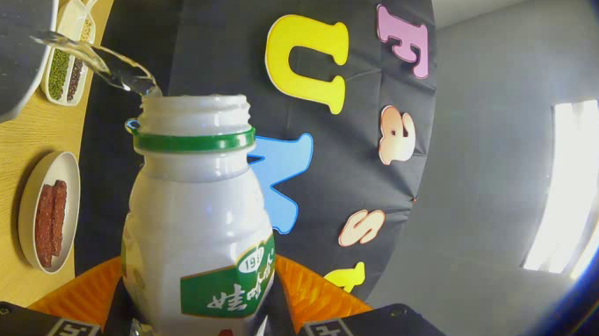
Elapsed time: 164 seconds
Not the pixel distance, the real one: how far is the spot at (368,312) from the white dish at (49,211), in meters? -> 0.376
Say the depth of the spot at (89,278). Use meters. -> 0.090
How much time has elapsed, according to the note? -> The elapsed time is 164 seconds.
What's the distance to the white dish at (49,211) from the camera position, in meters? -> 0.259
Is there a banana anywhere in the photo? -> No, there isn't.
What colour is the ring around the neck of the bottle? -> The ring around the bottle's neck is green.
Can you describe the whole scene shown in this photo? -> A white plastic bottle with a green ring around its neck is held between orange gripper fingers, while a clear liquid pours near its mouth. Dishes of food sit on a wooden surface, and colourful letters hang on a black backdrop. The view is turned sideways, with a pale ceiling and a bright light along one side.
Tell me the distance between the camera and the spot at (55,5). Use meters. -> 0.073
